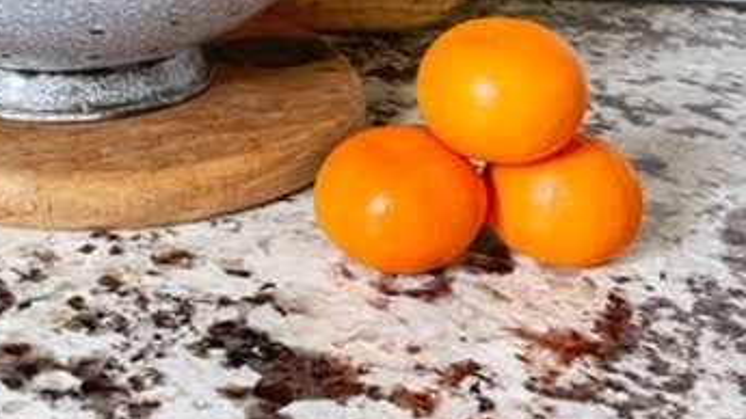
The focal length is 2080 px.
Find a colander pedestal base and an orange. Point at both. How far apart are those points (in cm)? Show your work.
Colander pedestal base: pixel (63, 87), depth ≈ 90.7 cm
Orange: pixel (398, 199), depth ≈ 79.4 cm
Gap across the image ≈ 13.5 cm
Depth gap = 90.7 - 79.4 = 11.3 cm
Distance = √(gap across the image² + depth gap²) = √(13.5² + 11.3²) = 17.6 cm
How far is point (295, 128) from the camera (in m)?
0.895
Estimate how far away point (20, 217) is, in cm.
85.4
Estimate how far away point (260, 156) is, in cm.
87.3
